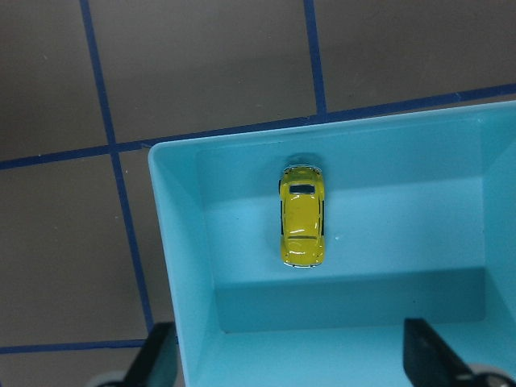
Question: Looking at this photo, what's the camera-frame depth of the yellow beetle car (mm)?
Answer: Approx. 378 mm.

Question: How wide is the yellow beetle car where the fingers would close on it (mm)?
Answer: Approx. 44 mm.

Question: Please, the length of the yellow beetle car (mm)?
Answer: Approx. 109 mm.

